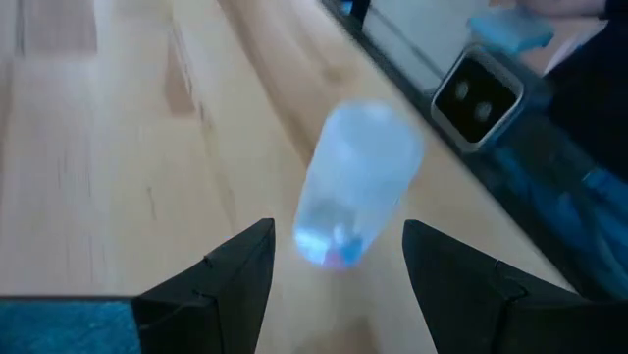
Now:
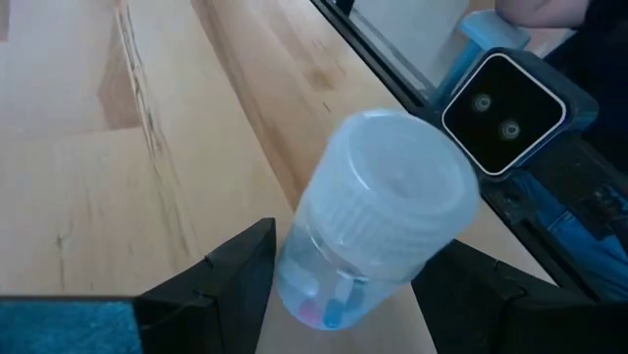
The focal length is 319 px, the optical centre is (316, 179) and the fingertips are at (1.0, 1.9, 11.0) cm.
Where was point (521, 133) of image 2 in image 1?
[493, 111]
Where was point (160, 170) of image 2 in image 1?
[211, 144]
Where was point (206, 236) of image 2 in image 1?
[246, 193]
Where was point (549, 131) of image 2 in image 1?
[510, 109]
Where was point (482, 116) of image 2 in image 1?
[464, 99]
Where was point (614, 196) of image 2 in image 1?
[565, 160]
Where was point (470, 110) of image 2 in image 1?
[454, 95]
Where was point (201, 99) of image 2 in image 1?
[238, 93]
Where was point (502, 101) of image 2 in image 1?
[478, 87]
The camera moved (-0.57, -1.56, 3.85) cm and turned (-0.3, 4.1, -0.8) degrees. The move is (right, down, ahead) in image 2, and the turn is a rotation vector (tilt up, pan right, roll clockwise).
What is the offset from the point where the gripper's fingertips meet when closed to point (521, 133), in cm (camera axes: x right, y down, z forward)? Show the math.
Same point in image 1: (493, 111)
Lens distortion: small
Without the rotation = (493, 111) rotated by (0.3, -4.1, 0.8) degrees = (465, 114)
Shift in x = 465 - 521 = -56 px
Pixels from centre = 465 - 316 = 149 px
Depth = (focal length * move right - pixels from centre * move ahead) / shift = (319 * (-0.57) - 149 * 3.85) / (-56) = (-181.83 - 573.65) / (-56) = -755.48 / (-56) = 13.5 cm
Right of the camera = (x - centre x) * depth / focal length = (521 - 316) * 13.5 / 319 = 8.7 cm
Down from the camera = (y - centre y) * depth / focal length = (133 - 179) * 13.5 / 319 = -1.9 cm
From the fingertips = (right, down, depth) - fingertips = (8.7, -1.9, 13.5) - (1.0, 1.9, 11.0) = (7.7, -3.8, 2.5) cm
Between the fingers? no
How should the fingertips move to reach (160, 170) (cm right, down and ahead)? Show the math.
Same point in image 1: (211, 144)
Lens distortion: small
Without the rotation = (211, 144) rotated by (0.3, -4.1, 0.8) degrees = (186, 140)
Shift in y = 140 - 170 = -30 px
Pixels from centre = 140 - 179 = -39 px
Depth = (focal length * move down - pixels from centre * move ahead) / shift = (319 * (-1.56) - (-39) * 3.85) / (-30) = (-497.64 - (-150.15)) / (-30) = -347.49 / (-30) = 11.6 cm
Right of the camera = (x - centre x) * depth / focal length = (160 - 316) * 11.6 / 319 = -5.7 cm
Down from the camera = (y - centre y) * depth / focal length = (170 - 179) * 11.6 / 319 = -0.3 cm
From the fingertips = (right, down, depth) - fingertips = (-5.7, -0.3, 11.6) - (1.0, 1.9, 11.0) = (-6.7, -2.2, 0.6) cm
Between the fingers? no
